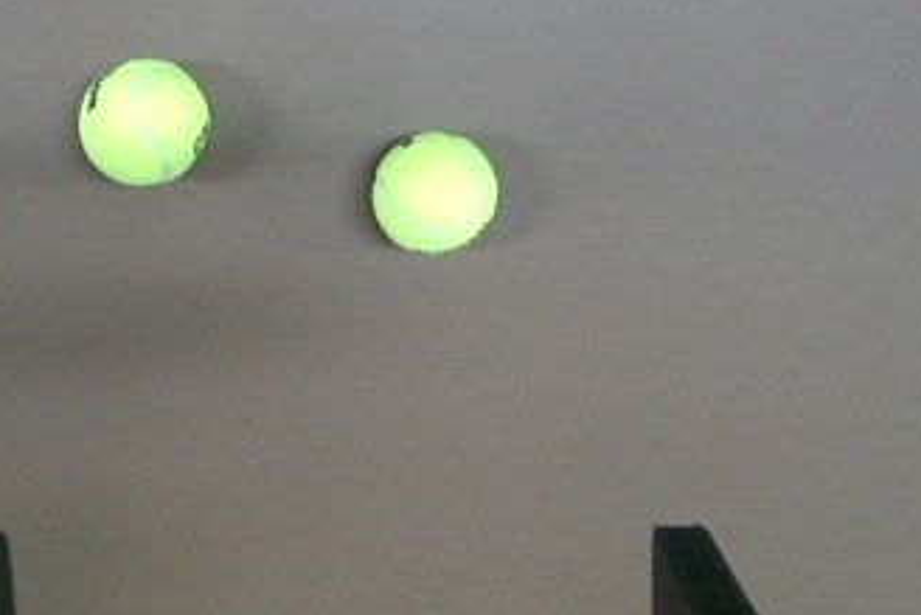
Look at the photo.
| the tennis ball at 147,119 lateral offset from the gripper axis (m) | 0.12 to the left |
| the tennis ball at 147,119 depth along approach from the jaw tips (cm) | 39 |
